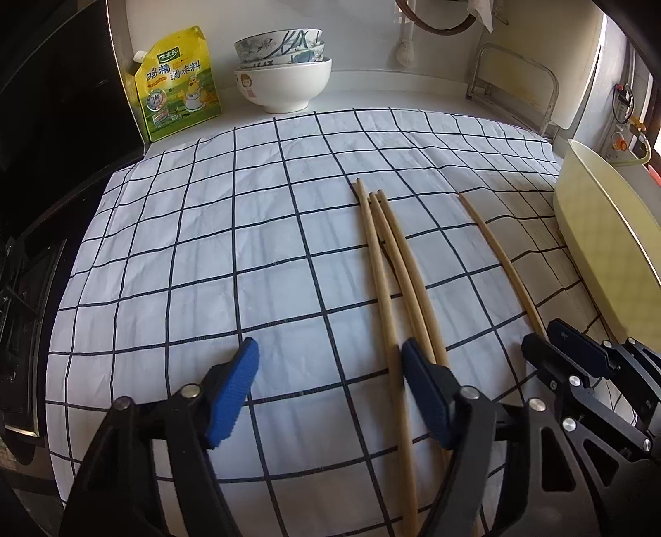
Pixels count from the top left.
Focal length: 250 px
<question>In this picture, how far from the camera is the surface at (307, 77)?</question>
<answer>about 24.0 centimeters</answer>
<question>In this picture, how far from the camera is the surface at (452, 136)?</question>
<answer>about 25.9 centimeters</answer>
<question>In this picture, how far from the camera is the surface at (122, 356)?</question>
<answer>about 11.1 centimeters</answer>
